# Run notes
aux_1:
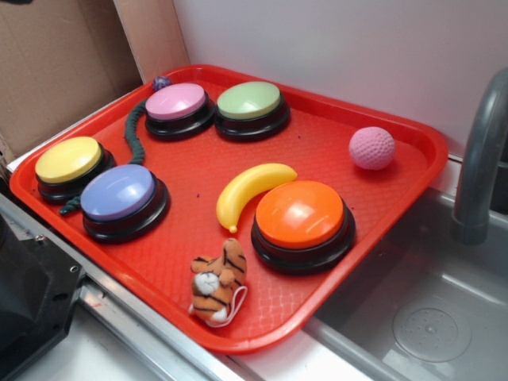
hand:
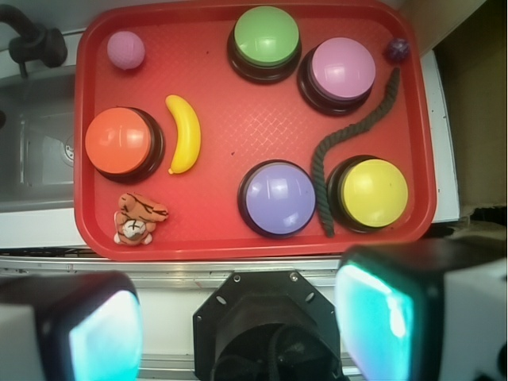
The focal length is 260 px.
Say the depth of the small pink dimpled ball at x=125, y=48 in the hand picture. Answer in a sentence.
The depth of the small pink dimpled ball at x=125, y=48 in the hand picture is 0.283 metres.
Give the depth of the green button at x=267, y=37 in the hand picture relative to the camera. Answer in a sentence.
The distance from the camera to the green button at x=267, y=37 in the hand picture is 0.279 metres.
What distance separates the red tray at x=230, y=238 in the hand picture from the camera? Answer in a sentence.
The estimated depth of the red tray at x=230, y=238 in the hand picture from the camera is 0.293 metres.
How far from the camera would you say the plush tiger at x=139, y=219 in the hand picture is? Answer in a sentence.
The range from the camera to the plush tiger at x=139, y=219 in the hand picture is 0.277 metres.
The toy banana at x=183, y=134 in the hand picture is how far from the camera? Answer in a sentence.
The toy banana at x=183, y=134 in the hand picture sits 0.284 metres from the camera.
